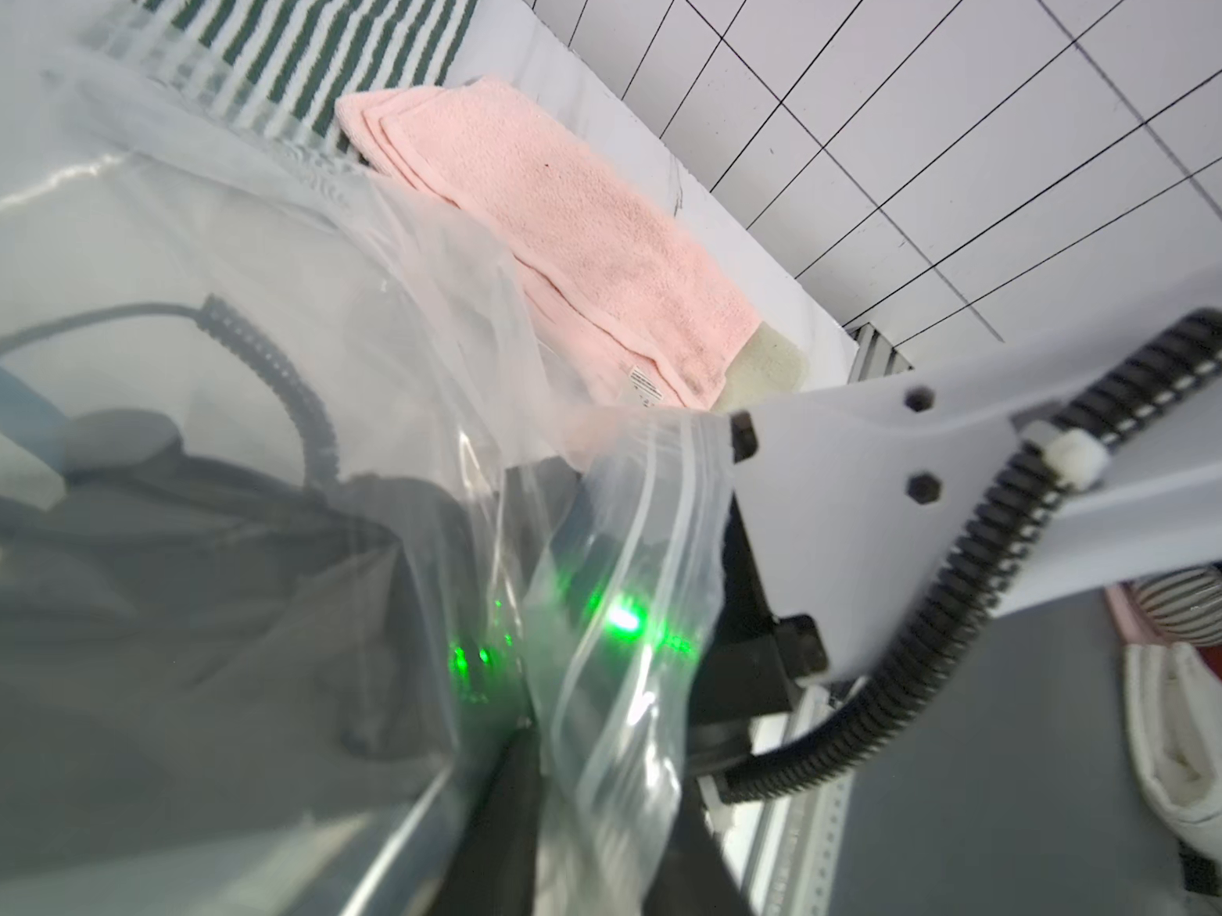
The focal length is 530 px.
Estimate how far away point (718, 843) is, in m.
0.06
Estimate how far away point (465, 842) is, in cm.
6.4
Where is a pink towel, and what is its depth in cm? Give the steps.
Position in the image: (636, 308)
Edges: (423, 87), (717, 395)
Size in pixels = sqrt((717 - 423)^2 + (395 - 87)^2) = 426 px
Actual size: about 31.6 cm
Depth = focal length * actual size / size in pixels = 530 * 31.6 / 426 = 39.3 cm
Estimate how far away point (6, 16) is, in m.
0.29
